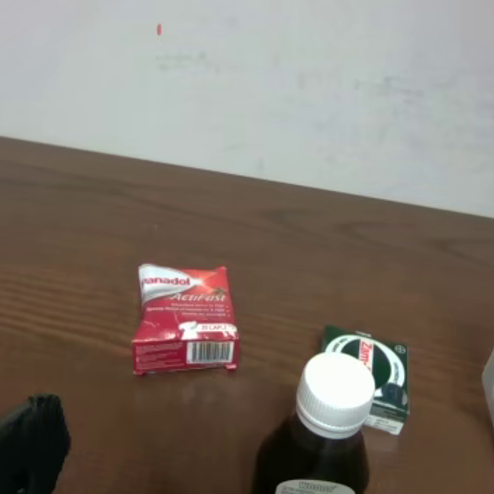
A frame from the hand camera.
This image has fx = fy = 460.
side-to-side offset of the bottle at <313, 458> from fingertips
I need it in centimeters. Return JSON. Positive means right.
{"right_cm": 1.8}

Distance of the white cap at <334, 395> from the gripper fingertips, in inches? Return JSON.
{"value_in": 3.4}

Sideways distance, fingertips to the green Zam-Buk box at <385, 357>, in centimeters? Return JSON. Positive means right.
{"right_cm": 7.9}

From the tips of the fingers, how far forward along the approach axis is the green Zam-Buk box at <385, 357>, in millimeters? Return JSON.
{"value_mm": 182}

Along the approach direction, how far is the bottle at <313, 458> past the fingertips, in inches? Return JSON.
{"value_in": 2.3}

